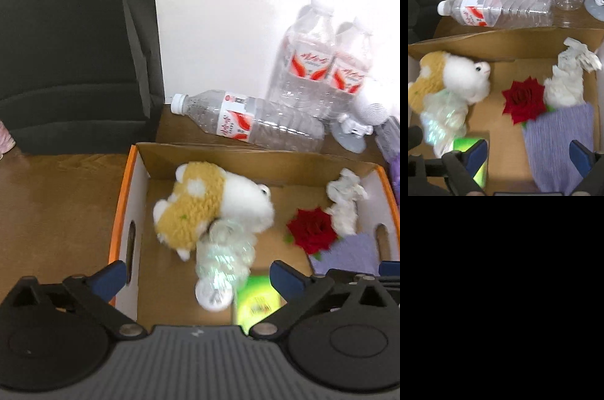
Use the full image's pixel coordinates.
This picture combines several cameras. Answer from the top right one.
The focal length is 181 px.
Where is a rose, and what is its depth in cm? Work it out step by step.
Pixel: (525, 101)
Edge pixels: (519, 81), (527, 121)
Size in the image = √((527 - 519)² + (121 - 81)²) = 41 px
Physical size ≈ 5.2 cm
Depth = focal length · physical size / size in the image = 181 · 5.2 / 41 = 23.0 cm
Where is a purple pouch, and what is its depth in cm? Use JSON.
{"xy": [560, 137], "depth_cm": 19.9}
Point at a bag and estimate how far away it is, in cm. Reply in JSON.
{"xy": [441, 117], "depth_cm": 20.8}
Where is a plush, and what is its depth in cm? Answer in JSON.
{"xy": [451, 81], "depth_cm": 23.0}
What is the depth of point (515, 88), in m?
0.23
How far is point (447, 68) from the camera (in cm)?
23.2
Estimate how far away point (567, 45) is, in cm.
24.2
